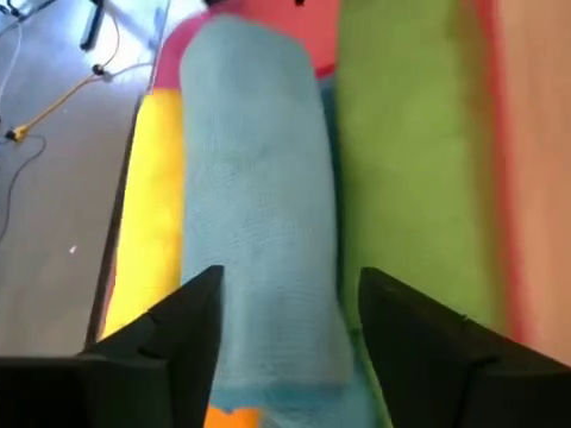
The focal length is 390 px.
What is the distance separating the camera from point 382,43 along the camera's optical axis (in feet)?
0.52

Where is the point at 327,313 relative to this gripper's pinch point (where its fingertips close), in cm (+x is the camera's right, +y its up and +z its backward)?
(1.0, -1.2, -1.4)

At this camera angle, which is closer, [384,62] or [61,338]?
[384,62]

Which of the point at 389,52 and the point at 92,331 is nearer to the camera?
the point at 389,52

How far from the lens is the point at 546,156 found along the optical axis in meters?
0.18

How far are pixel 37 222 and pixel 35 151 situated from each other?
20.33 inches

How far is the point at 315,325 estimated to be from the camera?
120 mm

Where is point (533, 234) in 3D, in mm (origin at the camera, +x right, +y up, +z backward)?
(107, -9, -172)

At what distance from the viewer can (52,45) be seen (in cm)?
251.5

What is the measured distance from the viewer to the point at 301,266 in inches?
4.88

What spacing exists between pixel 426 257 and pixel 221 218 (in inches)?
2.71

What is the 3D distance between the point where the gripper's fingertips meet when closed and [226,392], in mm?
39

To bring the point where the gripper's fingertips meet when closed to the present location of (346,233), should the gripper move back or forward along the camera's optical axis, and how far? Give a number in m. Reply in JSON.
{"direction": "forward", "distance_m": 0.041}

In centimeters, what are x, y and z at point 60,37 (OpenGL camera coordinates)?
(-152.5, 119.5, -250.1)

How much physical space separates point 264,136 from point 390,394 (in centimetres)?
9.1

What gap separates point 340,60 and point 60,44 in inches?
116.61

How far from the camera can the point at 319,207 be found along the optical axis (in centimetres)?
13.5

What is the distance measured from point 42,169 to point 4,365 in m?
2.50

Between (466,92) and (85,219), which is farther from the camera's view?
(85,219)

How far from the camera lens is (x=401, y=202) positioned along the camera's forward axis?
13.6cm

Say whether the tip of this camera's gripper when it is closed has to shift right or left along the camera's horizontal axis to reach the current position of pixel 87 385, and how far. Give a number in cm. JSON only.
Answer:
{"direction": "left", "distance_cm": 2.1}

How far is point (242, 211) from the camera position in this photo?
131 mm

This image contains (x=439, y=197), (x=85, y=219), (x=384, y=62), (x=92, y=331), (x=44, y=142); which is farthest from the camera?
(x=44, y=142)

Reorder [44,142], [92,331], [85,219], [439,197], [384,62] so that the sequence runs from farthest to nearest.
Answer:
1. [44,142]
2. [85,219]
3. [92,331]
4. [384,62]
5. [439,197]

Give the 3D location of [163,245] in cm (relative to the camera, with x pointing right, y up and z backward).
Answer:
(-6.0, -1.6, -18.5)

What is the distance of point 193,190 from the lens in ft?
0.47

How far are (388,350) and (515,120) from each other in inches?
6.13
